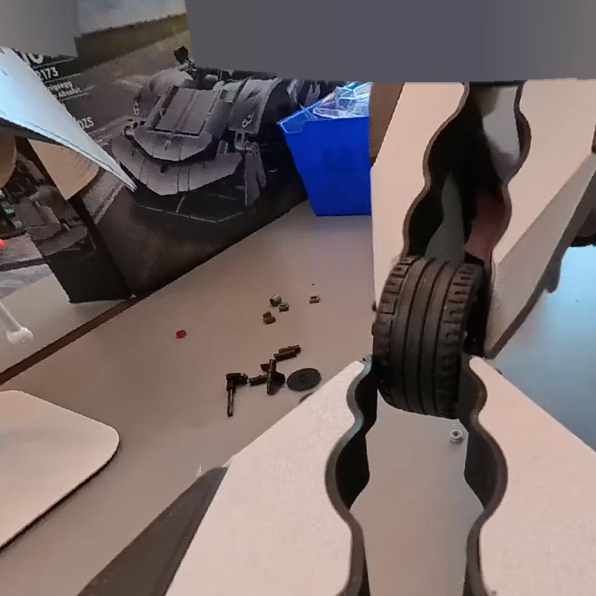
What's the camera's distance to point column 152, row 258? 23.0 inches
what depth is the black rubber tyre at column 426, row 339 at 5.0 inches
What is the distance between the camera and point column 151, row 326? 20.0 inches
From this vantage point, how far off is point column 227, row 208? 25.3 inches
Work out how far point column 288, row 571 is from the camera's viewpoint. 2.8 inches
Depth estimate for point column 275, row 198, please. 27.2 inches
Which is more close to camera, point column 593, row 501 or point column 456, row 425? Point column 593, row 501
